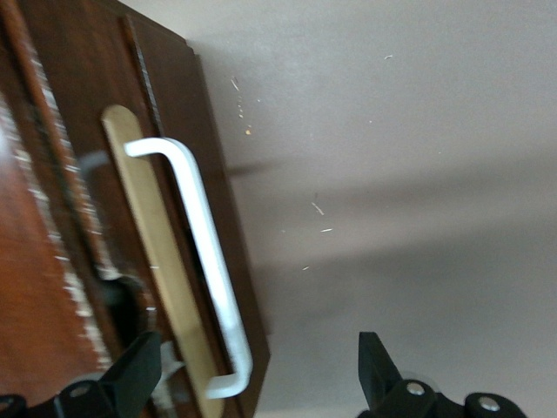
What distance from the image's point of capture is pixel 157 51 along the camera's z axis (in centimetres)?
24.0

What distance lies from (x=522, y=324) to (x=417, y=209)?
0.163 metres

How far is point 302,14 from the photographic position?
0.294 metres

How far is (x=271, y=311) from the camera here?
0.377 m

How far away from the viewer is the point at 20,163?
134mm

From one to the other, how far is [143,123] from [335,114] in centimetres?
17.5

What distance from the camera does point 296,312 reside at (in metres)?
0.373

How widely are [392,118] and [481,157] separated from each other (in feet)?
0.289

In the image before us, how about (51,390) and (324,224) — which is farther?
(324,224)

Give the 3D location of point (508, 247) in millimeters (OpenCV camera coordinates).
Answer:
(218, 34, 321)

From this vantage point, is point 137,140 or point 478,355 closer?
point 137,140

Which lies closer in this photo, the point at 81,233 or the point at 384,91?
the point at 81,233

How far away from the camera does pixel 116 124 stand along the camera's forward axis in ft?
0.594

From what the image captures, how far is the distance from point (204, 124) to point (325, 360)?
0.287 meters

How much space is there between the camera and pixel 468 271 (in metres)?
0.333

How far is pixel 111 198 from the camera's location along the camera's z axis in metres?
0.169

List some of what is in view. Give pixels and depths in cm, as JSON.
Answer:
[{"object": "handle", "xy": [204, 260], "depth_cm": 19.2}]

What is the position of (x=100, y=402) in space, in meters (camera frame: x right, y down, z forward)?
(-0.053, 0.056, 0.098)
